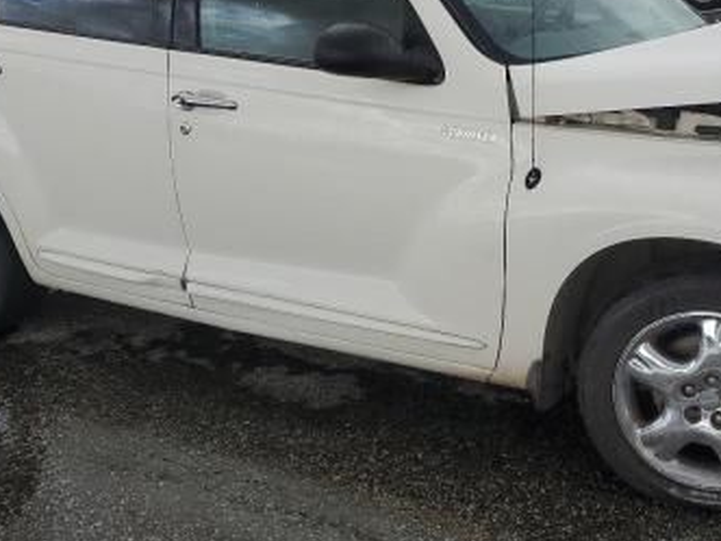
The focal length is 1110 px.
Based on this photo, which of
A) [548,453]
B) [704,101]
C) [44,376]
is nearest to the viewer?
[704,101]

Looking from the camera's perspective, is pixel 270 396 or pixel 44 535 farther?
pixel 270 396

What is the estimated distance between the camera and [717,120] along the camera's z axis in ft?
10.1

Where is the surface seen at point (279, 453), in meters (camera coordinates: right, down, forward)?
(-0.26, 0.60, 3.75)

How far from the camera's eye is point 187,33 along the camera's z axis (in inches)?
150

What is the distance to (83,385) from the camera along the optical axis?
172 inches

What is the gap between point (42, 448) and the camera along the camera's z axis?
3.91 meters

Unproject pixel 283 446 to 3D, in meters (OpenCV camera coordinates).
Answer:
(-0.25, 0.58, 3.79)

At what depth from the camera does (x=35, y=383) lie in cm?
440

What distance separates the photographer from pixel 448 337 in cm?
341

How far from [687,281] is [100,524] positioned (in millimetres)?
1840

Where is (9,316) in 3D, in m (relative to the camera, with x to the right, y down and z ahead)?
(-1.40, 0.18, 4.70)

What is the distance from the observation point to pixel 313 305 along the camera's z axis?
3.65m

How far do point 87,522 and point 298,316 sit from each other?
87 centimetres

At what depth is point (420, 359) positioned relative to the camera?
3.51 m

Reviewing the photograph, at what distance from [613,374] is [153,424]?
1.67 m

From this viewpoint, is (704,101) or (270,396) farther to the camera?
(270,396)

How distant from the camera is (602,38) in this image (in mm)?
3581

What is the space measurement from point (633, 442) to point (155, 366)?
2.03m

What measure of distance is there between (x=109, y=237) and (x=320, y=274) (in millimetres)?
929

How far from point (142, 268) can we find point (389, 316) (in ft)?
3.40

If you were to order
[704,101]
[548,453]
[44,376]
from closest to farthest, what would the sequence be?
1. [704,101]
2. [548,453]
3. [44,376]
